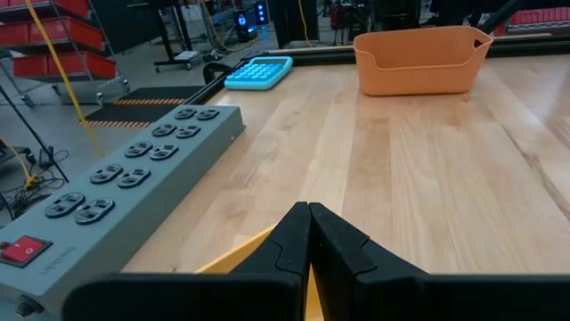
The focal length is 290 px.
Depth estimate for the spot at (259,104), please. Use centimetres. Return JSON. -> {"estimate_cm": 54.5}
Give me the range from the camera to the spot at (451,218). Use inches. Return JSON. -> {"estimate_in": 10.3}
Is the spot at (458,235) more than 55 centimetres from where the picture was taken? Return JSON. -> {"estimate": false}
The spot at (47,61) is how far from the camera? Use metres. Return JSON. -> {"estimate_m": 3.259}
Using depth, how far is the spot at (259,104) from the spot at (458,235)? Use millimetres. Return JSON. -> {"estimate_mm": 400}
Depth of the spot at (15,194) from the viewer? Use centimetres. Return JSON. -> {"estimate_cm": 198.3}
